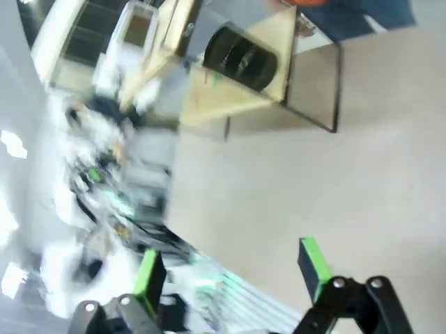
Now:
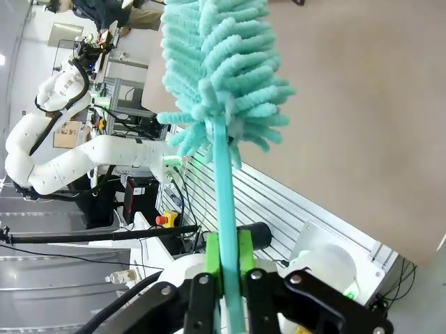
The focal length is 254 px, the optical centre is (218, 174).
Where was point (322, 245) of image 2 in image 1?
out of view
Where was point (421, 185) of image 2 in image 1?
out of view
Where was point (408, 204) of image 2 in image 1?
out of view
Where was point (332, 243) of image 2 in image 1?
out of view
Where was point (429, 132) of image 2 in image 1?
out of view
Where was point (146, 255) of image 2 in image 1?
out of view
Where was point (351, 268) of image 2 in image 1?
out of view
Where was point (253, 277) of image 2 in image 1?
on the gripper
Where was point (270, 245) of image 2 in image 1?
out of view
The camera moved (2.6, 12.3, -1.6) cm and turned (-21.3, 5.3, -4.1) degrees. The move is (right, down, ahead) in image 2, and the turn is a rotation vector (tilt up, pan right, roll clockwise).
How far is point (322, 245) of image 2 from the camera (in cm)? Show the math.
In image 1: out of view, so can't triangulate
Depth ≈ 53.9 cm
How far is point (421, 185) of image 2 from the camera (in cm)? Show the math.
In image 1: out of view, so can't triangulate
Depth ≈ 28.8 cm
